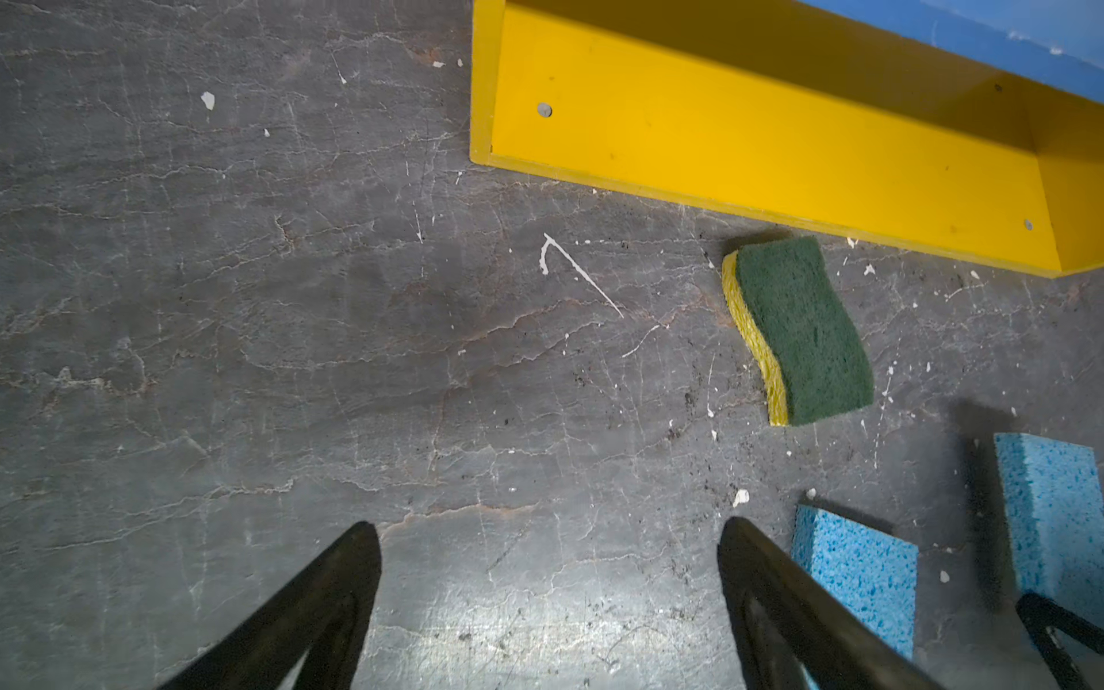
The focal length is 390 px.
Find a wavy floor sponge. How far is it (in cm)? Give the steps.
Pixel: (801, 331)
Edge pixels: (748, 347), (846, 311)
Size in pixels = √((846 - 748)² + (347 - 311)²) = 104 px
Actual size ≈ 6.7 cm
Distance = focal length × actual size / size in pixels = 390 × 6.7 / 104 = 25.1 cm
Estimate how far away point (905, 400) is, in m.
0.282
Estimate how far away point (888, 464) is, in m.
0.268
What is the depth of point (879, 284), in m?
0.297
